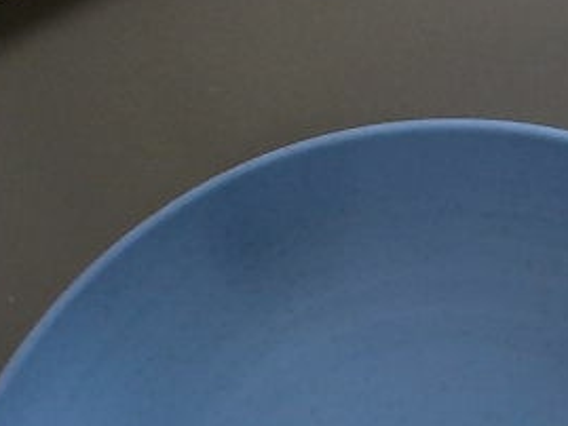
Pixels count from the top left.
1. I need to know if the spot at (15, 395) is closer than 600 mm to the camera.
Yes
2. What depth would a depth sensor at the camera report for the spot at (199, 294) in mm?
Approximately 230 mm
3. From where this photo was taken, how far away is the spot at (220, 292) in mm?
Approximately 230 mm
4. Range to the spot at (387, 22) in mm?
Approximately 244 mm
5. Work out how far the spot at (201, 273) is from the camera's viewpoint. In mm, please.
Approximately 228 mm
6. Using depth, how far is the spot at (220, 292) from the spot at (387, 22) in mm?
Approximately 79 mm
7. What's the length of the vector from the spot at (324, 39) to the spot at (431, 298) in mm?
Approximately 73 mm
